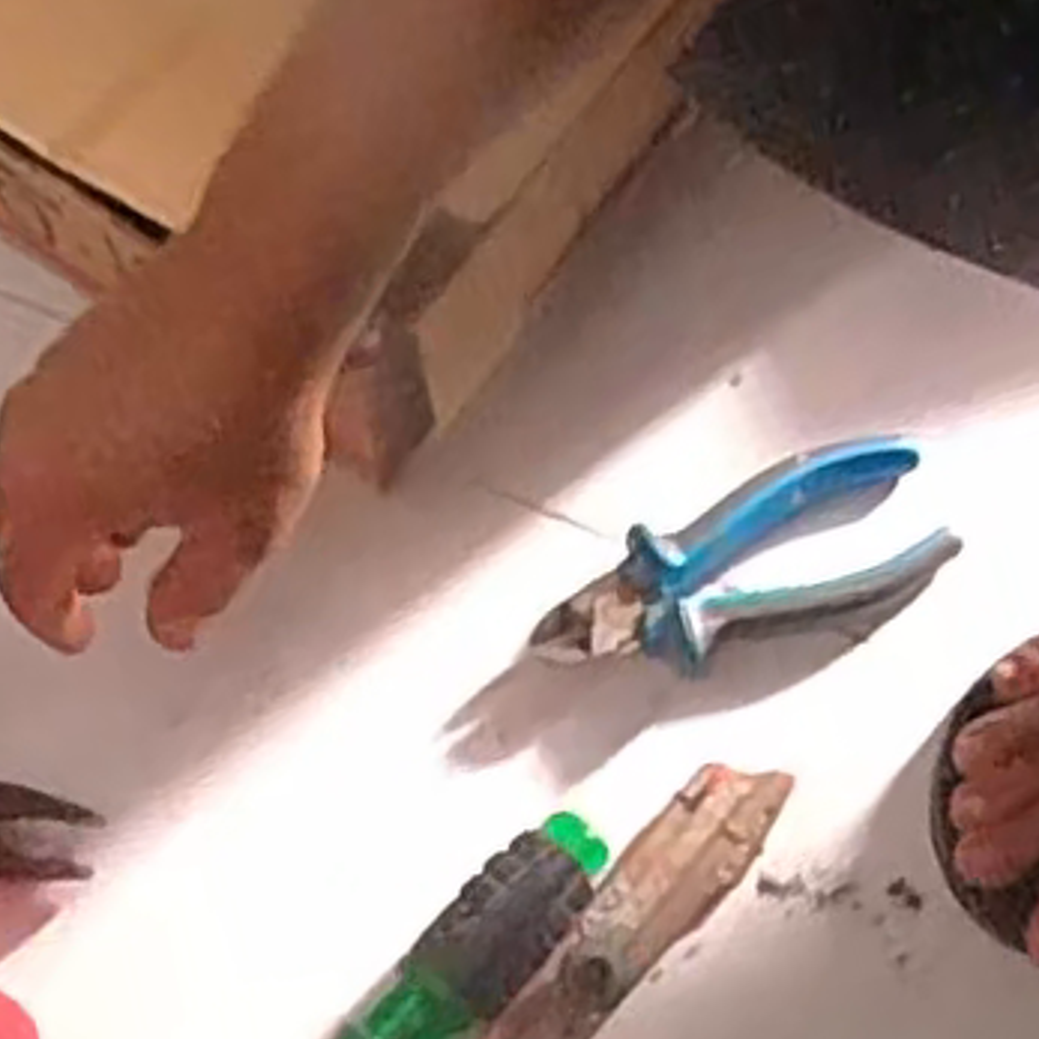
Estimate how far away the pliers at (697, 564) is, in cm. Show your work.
Edge pixels: (532, 628), (923, 459)
Actual span parallel to the image plane ≈ 14.3 cm
Span in the image = √((923 - 532)² + (628 - 459)²) = 426 px
Focal length ≈ 1700 px
Depth = focal length × actual span / span in the image = 1700 × 14.3 / 426 = 57.1 cm
